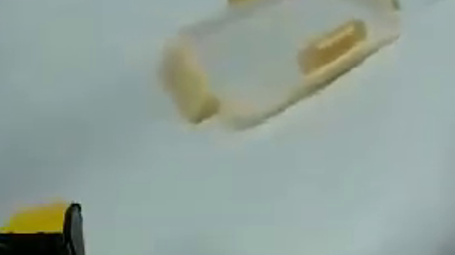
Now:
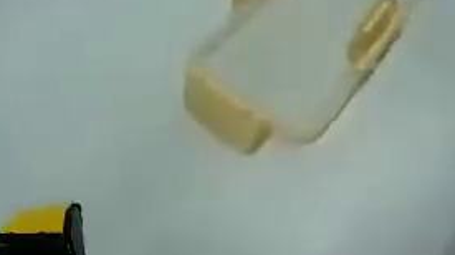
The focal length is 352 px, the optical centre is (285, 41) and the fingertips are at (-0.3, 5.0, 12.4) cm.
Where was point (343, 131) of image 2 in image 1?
[277, 126]
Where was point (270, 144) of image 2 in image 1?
[213, 120]
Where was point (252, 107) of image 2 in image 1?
[212, 88]
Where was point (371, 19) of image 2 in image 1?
[329, 38]
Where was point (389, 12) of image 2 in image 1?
[352, 38]
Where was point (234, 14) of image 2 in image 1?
[229, 9]
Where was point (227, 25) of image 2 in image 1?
[220, 18]
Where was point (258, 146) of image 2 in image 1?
[204, 119]
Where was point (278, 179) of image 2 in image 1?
[210, 149]
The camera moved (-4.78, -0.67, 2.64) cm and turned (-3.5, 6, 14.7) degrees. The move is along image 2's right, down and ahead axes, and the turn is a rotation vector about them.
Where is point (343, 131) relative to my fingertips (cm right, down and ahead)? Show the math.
Match in image 1: (277, 126)
Lens distortion: small
With the camera's turn undone = (277, 126) rotated by (3.5, -6, -14.7) degrees = (260, 108)
Disparity in x = 260 - 343 = -83 px
Pixels from centre = 260 - 285 = -25 px
Depth = (focal length * move right - pixels from centre * move ahead) / disparity = (352 * (-4.78) - (-25) * 2.64) / (-83) = (-1682.56 - (-66)) / (-83) = -1616.56 / (-83) = 19.5 cm
Right of the camera: about 3.3 cm
Down from the camera: about 5.1 cm
Offset = (right, down, depth) - fingertips = (3.3, 5.1, 19.5) - (-0.3, 5.0, 12.4) = (3.6, 0.1, 7.1) cm
Between the fingers? no
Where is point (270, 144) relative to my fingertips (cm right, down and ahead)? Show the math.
Match in image 1: (213, 120)
Lens distortion: small
With the camera's turn undone = (213, 120) rotated by (3.5, -6, -14.7) degrees = (195, 120)
Disparity in x = 195 - 270 = -75 px
Pixels from centre = 195 - 285 = -90 px
Depth = (focal length * move right - pixels from centre * move ahead) / disparity = (352 * (-4.78) - (-90) * 2.64) / (-75) = (-1682.56 - (-237.6)) / (-75) = -1444.96 / (-75) = 19.3 cm
Right of the camera: about -0.9 cm
Down from the camera: about 5.8 cm
Offset = (right, down, depth) - fingertips = (-0.9, 5.8, 19.3) - (-0.3, 5.0, 12.4) = (-0.6, 0.8, 6.9) cm
Between the fingers? no
